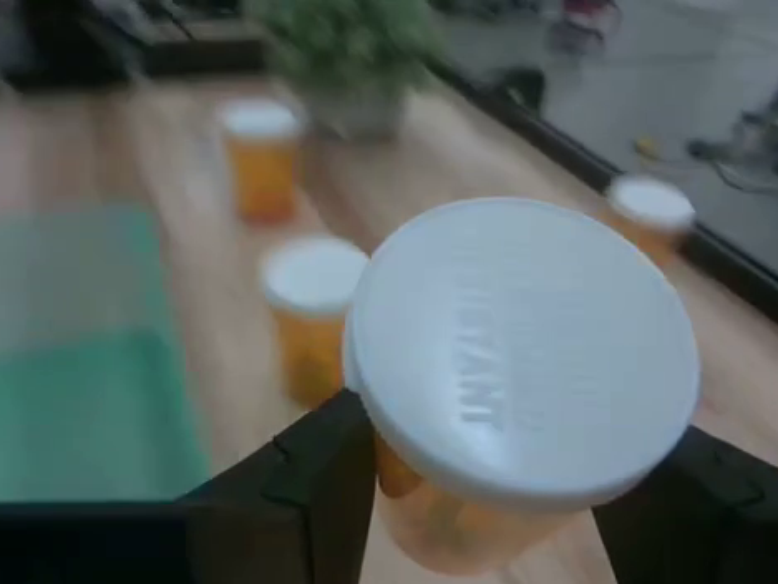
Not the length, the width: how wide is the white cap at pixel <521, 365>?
2.0 in.
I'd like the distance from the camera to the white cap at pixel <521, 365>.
3.0 in.
